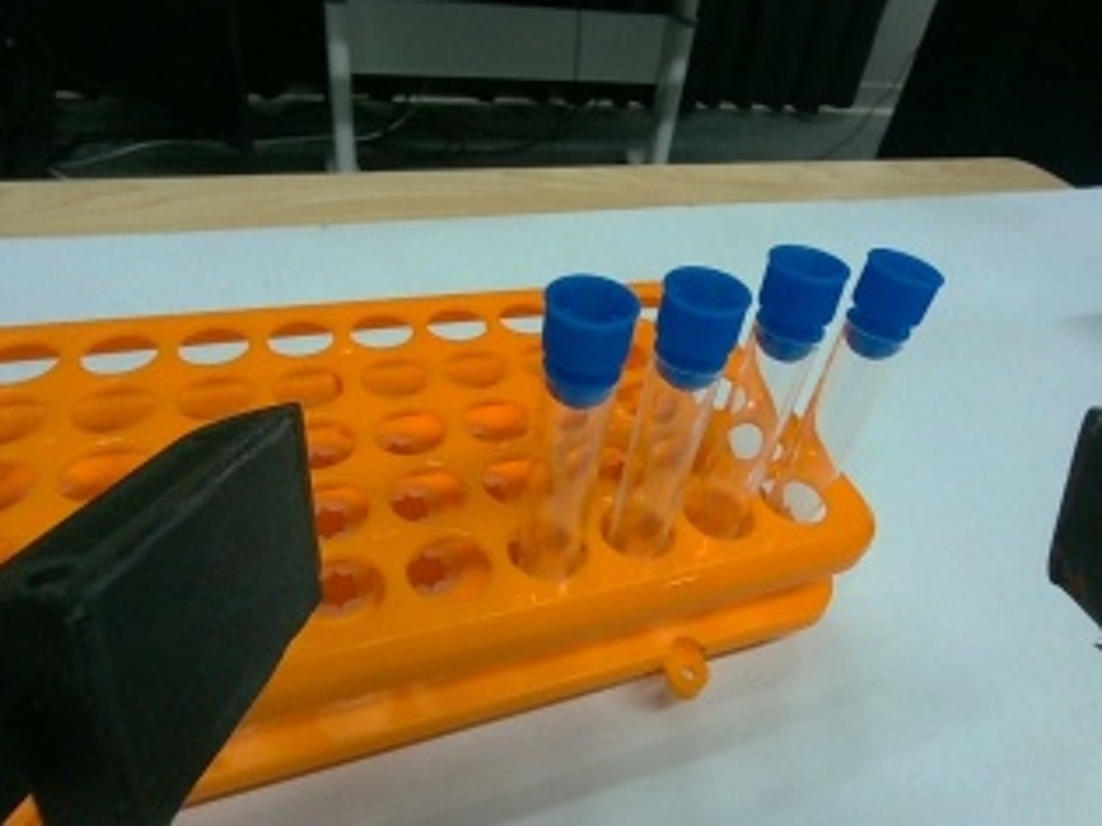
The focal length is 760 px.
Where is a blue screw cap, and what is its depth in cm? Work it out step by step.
Pixel: (897, 285)
Edge pixels: (864, 350), (911, 256)
Apparent span = sqrt((911 - 864)**2 + (350 - 256)**2) = 105 px
Real span ~ 2.2 cm
Depth = focal length * real span / apparent span = 760 * 2.2 / 105 = 15.9 cm
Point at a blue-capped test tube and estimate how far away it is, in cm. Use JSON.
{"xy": [708, 299], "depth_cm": 13.9}
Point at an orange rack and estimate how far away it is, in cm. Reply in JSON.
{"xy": [22, 414], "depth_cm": 18.2}
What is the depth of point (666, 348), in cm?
14.1
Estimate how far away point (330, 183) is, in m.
0.43
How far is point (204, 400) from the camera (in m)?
0.20
